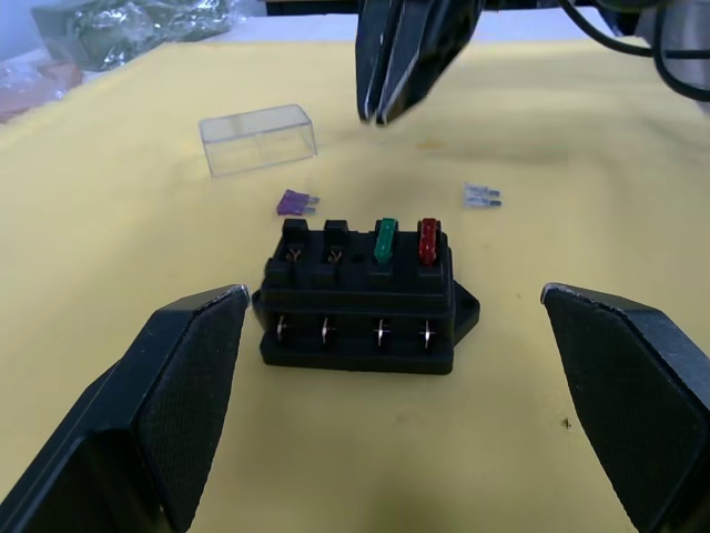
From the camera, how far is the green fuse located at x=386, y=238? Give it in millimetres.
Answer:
Somewhere near 164 millimetres.
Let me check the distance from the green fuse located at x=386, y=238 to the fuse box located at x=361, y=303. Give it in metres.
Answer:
Straight line: 0.03 metres.
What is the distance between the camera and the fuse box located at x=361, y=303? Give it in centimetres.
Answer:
Its depth is about 15 centimetres.
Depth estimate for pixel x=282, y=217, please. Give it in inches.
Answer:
I'd say 10 inches.
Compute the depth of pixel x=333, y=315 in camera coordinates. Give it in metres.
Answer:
Depth: 0.16 metres.
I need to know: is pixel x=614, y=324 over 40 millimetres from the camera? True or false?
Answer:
True.
